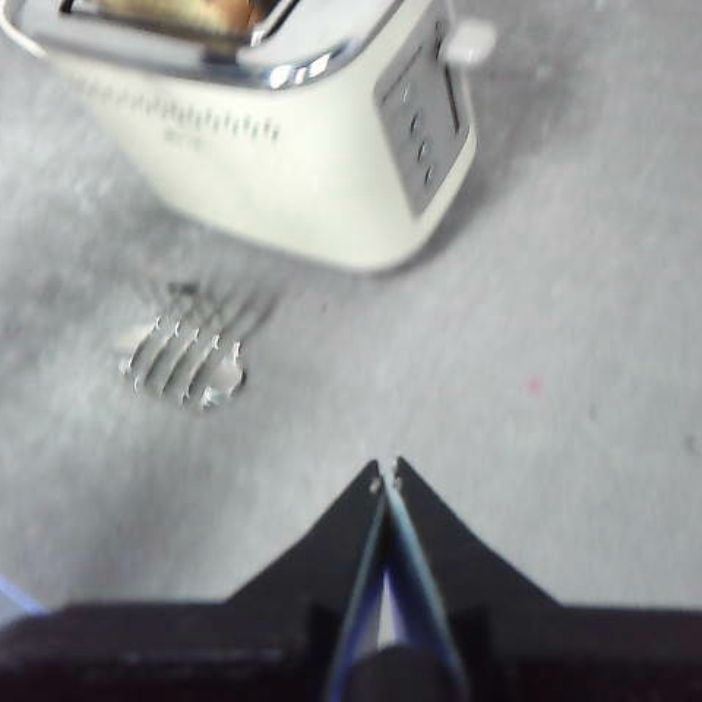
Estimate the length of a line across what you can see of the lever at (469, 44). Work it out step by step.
Physical size ~ 2.5 cm
Edges: (447, 37), (492, 51)
Size in the image = sqrt((492 - 447)**2 + (51 - 37)**2) = 47 px
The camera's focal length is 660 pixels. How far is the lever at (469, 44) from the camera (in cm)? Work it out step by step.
Distance = focal length * physical size / size in the image = 660 * 2.5 / 47 = 35.1 cm
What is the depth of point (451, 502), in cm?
38.0
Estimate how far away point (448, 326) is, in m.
0.435
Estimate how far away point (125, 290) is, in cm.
52.3
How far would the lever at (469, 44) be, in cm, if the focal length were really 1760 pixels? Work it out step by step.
Distance = focal length * physical size / size in the image = 1760 * 2.5 / 47 = 93.6 cm
